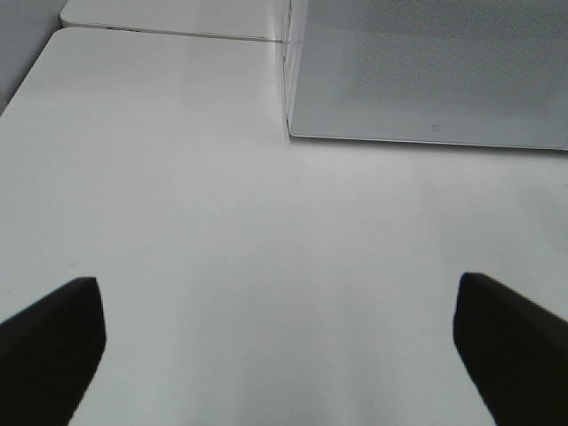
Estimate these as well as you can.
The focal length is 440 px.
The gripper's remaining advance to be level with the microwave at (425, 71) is 38.7 cm.
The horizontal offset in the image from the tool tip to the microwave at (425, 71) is 16.0 cm to the right.
